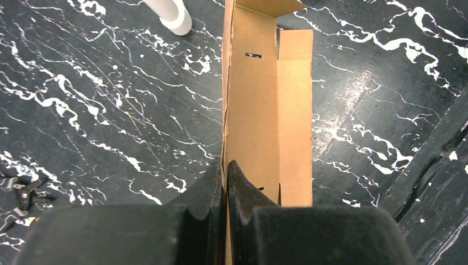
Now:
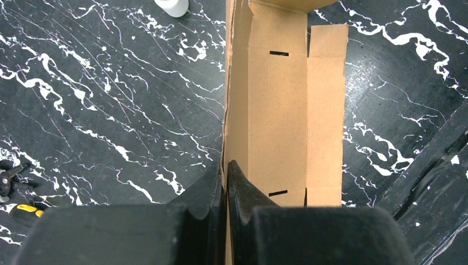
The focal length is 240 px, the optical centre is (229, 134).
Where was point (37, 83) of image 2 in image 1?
[54, 102]
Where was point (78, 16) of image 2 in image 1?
[90, 39]
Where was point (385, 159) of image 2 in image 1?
[385, 158]
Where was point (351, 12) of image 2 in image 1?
[343, 23]
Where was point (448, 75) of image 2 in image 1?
[438, 76]
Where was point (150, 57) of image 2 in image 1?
[158, 72]
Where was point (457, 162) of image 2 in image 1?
[455, 157]
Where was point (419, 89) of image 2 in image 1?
[412, 90]
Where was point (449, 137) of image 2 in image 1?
[445, 134]
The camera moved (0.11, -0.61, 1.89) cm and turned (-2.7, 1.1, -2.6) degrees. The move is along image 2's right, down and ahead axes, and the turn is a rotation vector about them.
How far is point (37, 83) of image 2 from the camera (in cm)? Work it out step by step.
Same point in image 1: (54, 102)
Lens distortion: small
Without the rotation = (54, 102) rotated by (2.7, -1.1, 2.6) degrees = (47, 82)
Disparity in x = 47 - 37 = 10 px
Pixels from centre = 47 - 229 = -182 px
Depth = (focal length · move right - pixels from centre · move ahead) / disparity = (240 · 0.11 - (-182) · 1.89) / 10 = (26.4 - (-343.98)) / 10 = 370.38 / 10 = 37.0 cm
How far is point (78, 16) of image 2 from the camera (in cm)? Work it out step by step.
Same point in image 1: (90, 39)
Lens distortion: small
Without the rotation = (90, 39) rotated by (2.7, -1.1, 2.6) degrees = (86, 18)
Disparity in x = 86 - 78 = 8 px, too small to triangulate
Estimated depth ≈ 34.6 cm
